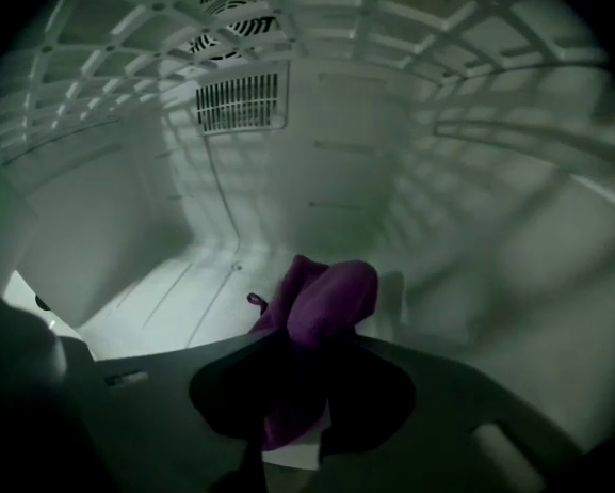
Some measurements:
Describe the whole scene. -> A dark gripper holds a bunched purple cloth inside a pale, empty compartment that looks like the inside of a fridge. A rack with a grid of openings is overhead, and there is a slatted vent on the back wall. The light is dim and greenish, with grid-like shadows on the walls.
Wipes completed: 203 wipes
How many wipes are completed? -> 203 wipes
which is nearer, the bunched purple cloth seen at (325, 293) or the open fridge seen at (314, 178) -> That would be the bunched purple cloth.
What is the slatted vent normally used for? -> It lets air flow through.
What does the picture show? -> A gripper holding a purple cloth inside a pale compartment with a vent and an overhead rack.
